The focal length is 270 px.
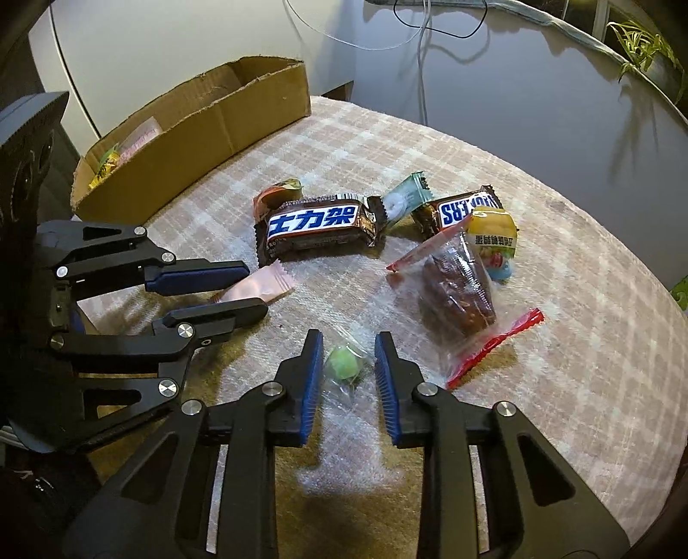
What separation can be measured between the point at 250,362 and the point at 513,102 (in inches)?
25.58

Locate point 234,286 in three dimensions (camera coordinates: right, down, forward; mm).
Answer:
(-64, 8, 145)

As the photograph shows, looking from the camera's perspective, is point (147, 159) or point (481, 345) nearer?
point (481, 345)

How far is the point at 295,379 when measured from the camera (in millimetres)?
86

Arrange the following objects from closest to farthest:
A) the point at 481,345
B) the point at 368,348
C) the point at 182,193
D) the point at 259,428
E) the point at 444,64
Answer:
1. the point at 259,428
2. the point at 481,345
3. the point at 368,348
4. the point at 182,193
5. the point at 444,64

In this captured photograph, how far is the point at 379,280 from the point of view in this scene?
0.15 meters

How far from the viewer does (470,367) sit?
10.7 centimetres

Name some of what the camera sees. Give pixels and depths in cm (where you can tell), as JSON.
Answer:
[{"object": "clear wrapper", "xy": [343, 369]}, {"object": "yellow jelly cup", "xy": [492, 232], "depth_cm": 13.5}]

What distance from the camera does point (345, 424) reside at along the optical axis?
111 millimetres

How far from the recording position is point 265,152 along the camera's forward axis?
0.22 metres

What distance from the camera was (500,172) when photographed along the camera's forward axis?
19.3 cm

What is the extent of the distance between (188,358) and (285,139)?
0.693ft

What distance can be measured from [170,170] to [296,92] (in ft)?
0.47

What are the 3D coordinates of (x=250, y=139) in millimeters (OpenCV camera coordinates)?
(-90, -128, 220)

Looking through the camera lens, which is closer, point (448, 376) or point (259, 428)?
point (259, 428)

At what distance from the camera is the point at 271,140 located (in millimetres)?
228

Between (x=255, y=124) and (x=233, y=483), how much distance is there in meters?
0.26

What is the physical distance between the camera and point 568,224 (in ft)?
0.54
